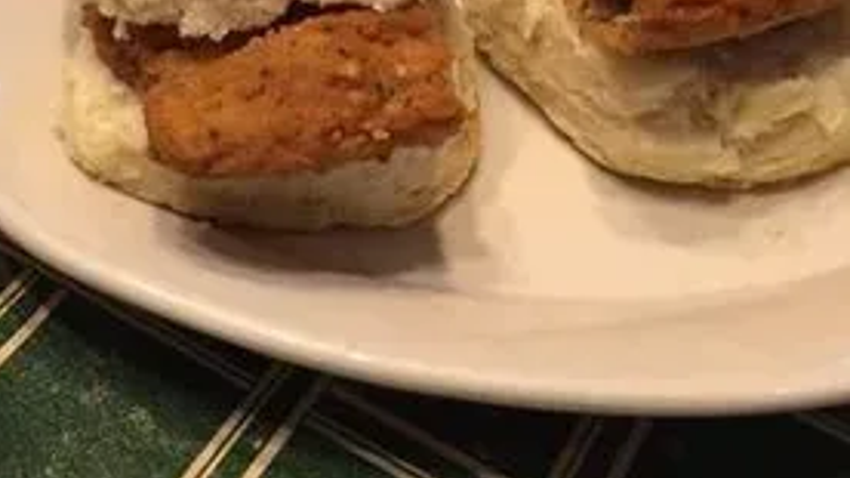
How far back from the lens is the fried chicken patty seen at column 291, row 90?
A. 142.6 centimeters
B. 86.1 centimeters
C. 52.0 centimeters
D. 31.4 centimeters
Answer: C. 52.0 centimeters
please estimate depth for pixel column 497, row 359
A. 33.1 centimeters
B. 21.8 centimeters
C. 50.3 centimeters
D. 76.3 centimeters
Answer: C. 50.3 centimeters
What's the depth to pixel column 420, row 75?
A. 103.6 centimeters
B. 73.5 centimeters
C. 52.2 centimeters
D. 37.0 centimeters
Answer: C. 52.2 centimeters
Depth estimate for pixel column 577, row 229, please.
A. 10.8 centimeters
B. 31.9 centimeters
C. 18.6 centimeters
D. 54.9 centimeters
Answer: D. 54.9 centimeters
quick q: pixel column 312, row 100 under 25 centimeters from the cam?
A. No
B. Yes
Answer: A. No
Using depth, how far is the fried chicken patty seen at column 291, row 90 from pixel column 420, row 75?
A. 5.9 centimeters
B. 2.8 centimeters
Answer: B. 2.8 centimeters
